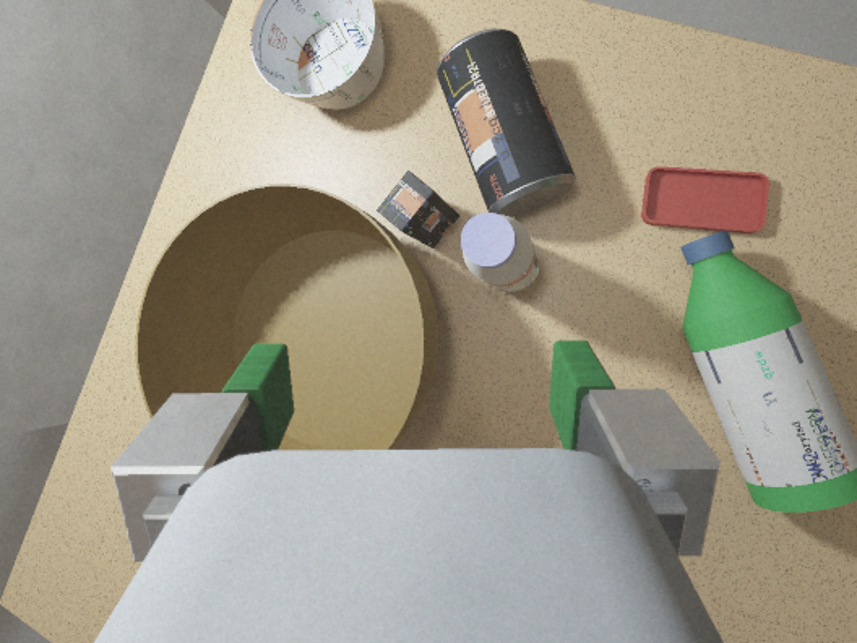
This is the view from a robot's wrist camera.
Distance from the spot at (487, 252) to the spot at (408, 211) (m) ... 0.081
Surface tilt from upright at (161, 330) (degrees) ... 3
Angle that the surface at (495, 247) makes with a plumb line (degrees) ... 90
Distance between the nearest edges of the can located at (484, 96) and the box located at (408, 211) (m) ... 0.024
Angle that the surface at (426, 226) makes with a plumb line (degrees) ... 0
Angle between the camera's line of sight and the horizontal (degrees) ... 76
